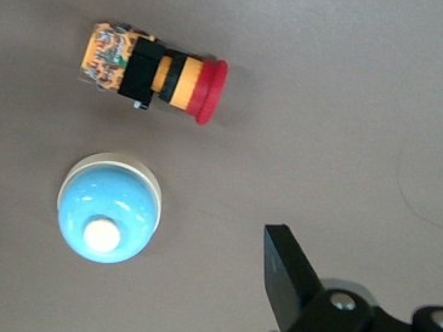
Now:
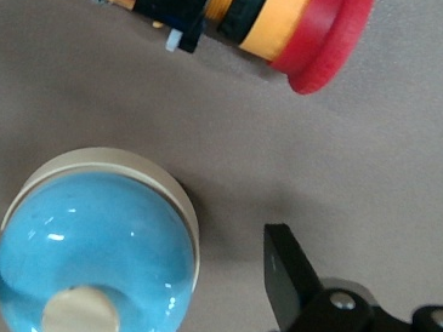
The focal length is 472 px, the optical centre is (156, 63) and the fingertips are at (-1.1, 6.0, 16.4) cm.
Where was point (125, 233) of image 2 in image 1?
[122, 195]
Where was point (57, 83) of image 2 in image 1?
[83, 123]
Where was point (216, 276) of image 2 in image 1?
[173, 217]
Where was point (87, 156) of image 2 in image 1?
[101, 158]
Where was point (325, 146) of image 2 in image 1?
[217, 146]
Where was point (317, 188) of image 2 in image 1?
[216, 167]
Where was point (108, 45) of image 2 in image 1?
[107, 103]
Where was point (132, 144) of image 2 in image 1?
[123, 151]
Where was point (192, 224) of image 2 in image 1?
[156, 189]
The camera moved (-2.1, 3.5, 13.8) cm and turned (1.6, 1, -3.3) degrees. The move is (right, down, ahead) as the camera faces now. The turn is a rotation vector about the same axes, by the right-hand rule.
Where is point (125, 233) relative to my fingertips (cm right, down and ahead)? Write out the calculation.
In image 1: (122, 195)
Lens distortion: small
With the camera's turn undone = (122, 195) rotated by (-1.6, -1, 3.3) degrees = (105, 207)
Shift in y = 207 - 233 = -26 px
Pixels from centre = 207 - 63 = 144 px
Depth = (focal length * move down - pixels from centre * move ahead) / shift = (472 * 3.5 - 144 * 13.8) / (-26) = (1652 - 1987.2) / (-26) = -335.2 / (-26) = 12.9 cm
Right of the camera = (x - centre x) * depth / focal length = (125 - 156) * 12.9 / 472 = -0.8 cm
Down from the camera = (y - centre y) * depth / focal length = (233 - 63) * 12.9 / 472 = 4.6 cm
From the fingertips = (right, down, depth) - fingertips = (-0.8, 4.6, 12.9) - (-1.1, 6.0, 16.4) = (0.3, -1.4, -3.5) cm
If I closed now, would that point be between the fingertips? maybe
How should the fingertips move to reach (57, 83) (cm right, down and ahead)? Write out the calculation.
In image 1: (83, 123)
Lens distortion: small
With the camera's turn undone = (83, 123) rotated by (-1.6, -1, 3.3) degrees = (71, 132)
Shift in y = 132 - 83 = 49 px
Pixels from centre = 132 - 63 = 69 px
Depth = (focal length * move down - pixels from centre * move ahead) / shift = (472 * 3.5 - 69 * 13.8) / 49 = (1652 - 952.2) / 49 = 699.8 / 49 = 14.3 cm
Right of the camera = (x - centre x) * depth / focal length = (57 - 156) * 14.3 / 472 = -3.0 cm
Down from the camera = (y - centre y) * depth / focal length = (83 - 63) * 14.3 / 472 = 0.6 cm
From the fingertips = (right, down, depth) - fingertips = (-3.0, 0.6, 14.3) - (-1.1, 6.0, 16.4) = (-1.9, -5.4, -2.1) cm
If I closed now, would that point be between the fingertips? no
